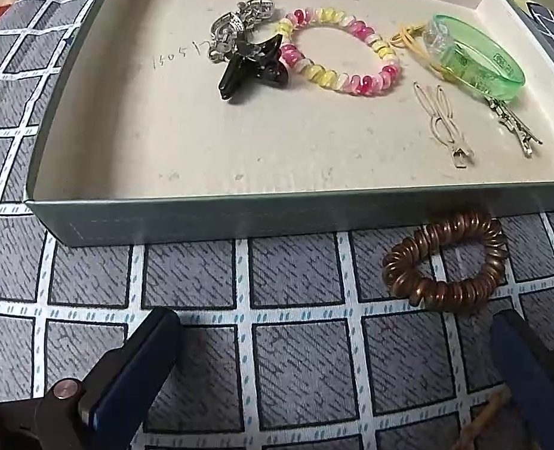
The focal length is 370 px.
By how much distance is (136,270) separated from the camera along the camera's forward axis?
128mm

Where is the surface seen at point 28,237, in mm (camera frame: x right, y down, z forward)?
(-104, 6, 127)

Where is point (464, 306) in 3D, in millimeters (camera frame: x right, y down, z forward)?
(69, 32, 123)

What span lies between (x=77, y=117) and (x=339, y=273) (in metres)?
0.125

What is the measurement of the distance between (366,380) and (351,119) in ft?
0.376

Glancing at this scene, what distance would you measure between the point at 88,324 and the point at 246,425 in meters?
0.065

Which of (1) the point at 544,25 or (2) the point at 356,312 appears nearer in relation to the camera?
(2) the point at 356,312

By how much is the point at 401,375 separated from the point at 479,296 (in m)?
0.042

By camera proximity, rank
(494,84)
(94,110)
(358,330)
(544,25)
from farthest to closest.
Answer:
(544,25) > (494,84) > (94,110) > (358,330)

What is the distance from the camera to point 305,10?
188mm

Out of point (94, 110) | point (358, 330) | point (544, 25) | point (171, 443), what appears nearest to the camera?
point (171, 443)

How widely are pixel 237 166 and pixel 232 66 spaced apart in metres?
0.046

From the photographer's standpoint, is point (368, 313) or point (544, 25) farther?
point (544, 25)

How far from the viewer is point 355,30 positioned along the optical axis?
191 mm

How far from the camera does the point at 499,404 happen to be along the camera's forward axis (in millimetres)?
114

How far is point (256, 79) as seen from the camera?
0.168m

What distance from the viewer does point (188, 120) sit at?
0.508ft

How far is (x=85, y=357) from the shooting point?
0.112 m

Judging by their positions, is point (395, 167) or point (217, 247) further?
point (395, 167)

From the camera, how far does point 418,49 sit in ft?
0.617

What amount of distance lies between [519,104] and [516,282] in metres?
0.132

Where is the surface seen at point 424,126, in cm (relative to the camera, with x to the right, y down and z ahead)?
(7.4, -5.0, 17.0)

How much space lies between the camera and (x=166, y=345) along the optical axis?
0.105m
